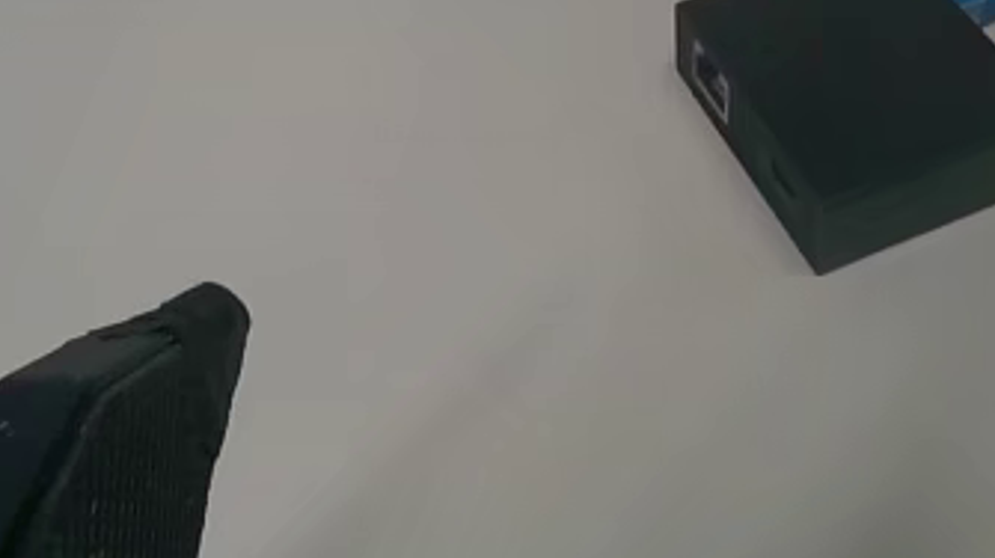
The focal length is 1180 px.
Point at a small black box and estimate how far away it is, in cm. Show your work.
Position in the image: (865, 102)
Endpoints: (732, 146), (991, 41)
Apparent size = sqrt((991 - 732)**2 + (146 - 41)**2) = 279 px
True size ~ 4.6 cm
Distance = focal length * true size / apparent size = 1180 * 4.6 / 279 = 19.5 cm
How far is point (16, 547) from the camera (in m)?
0.06
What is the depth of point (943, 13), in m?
0.20
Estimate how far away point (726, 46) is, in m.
0.20
